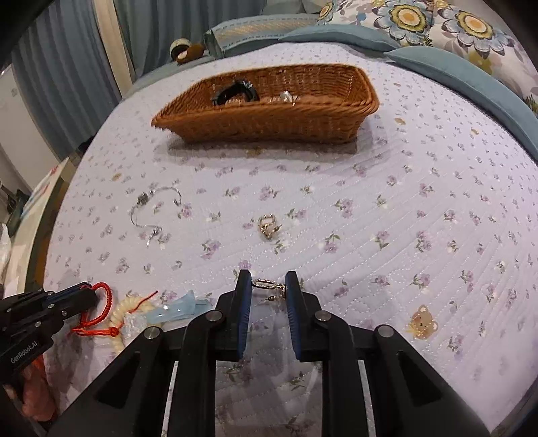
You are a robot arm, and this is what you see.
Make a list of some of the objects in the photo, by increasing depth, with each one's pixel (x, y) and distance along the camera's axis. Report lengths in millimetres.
1. light blue plastic wrapper: [187, 306]; 127 mm
2. brown wicker basket: [327, 103]; 161 mm
3. silver chain bracelet: [144, 198]; 205 mm
4. black hair claw clip: [244, 87]; 232 mm

